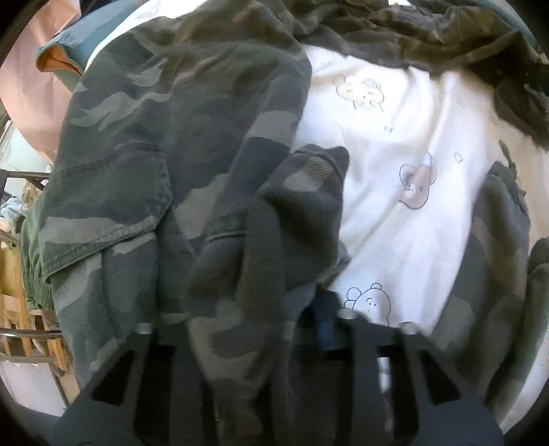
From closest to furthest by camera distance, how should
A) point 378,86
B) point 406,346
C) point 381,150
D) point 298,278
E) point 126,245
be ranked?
point 406,346
point 298,278
point 126,245
point 381,150
point 378,86

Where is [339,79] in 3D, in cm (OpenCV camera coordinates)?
(6.1, -13.6, 16.4)

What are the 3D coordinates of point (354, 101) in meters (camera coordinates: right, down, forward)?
(0.068, -0.104, 0.154)

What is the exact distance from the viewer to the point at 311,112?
15.4cm

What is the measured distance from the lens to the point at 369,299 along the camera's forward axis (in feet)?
0.352

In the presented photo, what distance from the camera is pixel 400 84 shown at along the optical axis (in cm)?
15.4

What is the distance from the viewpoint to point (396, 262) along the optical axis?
0.362ft

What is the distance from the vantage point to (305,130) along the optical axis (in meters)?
0.149

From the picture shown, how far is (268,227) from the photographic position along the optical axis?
7.4cm

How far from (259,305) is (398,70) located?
25.9 cm

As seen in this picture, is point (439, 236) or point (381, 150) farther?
point (381, 150)

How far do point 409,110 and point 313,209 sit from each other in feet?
0.517

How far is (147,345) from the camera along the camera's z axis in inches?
2.18

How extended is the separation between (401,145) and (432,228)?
67mm

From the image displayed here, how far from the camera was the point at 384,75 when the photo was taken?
0.161 m

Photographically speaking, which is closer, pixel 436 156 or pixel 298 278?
pixel 298 278

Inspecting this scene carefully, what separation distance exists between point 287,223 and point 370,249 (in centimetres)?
6.6
